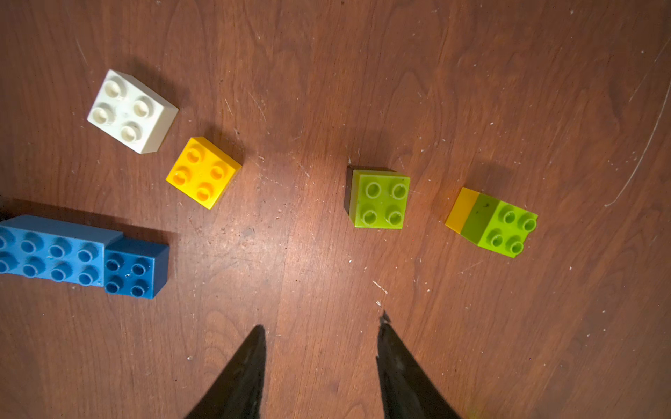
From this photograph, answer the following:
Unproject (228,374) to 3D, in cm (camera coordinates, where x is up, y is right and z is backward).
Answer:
(-4.6, -3.0, -7.0)

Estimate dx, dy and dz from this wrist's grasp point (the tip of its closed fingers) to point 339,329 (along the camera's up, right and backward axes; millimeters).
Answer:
(-51, 9, -117)

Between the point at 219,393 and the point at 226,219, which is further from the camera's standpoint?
the point at 226,219

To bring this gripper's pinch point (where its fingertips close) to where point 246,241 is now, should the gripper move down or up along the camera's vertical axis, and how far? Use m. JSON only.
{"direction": "up", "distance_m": 0.026}

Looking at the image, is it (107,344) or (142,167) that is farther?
(107,344)

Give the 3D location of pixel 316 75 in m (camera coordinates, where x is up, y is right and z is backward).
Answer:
(0.082, -0.008, -0.156)

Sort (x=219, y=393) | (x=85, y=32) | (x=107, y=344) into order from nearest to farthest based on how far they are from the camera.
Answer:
(x=219, y=393), (x=85, y=32), (x=107, y=344)

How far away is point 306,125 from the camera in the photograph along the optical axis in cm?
16.4

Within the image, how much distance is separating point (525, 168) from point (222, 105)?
233mm

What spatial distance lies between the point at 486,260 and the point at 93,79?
1.033 feet

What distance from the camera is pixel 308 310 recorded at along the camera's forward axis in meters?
0.20

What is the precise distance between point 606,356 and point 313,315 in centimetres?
33.2

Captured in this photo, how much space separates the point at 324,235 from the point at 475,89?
149 millimetres

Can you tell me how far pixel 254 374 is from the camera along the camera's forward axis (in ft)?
0.25

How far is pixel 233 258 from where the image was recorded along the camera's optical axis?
18.4 centimetres

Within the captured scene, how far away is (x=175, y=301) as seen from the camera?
18.8 cm

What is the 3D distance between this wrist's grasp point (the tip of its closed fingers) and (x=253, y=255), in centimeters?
10.9

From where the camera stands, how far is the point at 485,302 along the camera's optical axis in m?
0.22

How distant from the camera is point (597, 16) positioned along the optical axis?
165 millimetres

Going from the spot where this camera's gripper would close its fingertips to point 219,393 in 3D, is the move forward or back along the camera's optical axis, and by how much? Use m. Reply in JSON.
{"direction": "back", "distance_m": 0.030}

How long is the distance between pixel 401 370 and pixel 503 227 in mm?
132

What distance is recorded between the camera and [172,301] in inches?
7.39

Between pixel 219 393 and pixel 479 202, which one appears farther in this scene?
pixel 479 202

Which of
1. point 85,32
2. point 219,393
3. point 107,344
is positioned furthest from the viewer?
point 107,344

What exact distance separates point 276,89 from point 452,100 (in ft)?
0.41

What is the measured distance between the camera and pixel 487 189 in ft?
0.63

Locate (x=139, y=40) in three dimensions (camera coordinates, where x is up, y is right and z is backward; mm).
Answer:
(94, -114, -141)
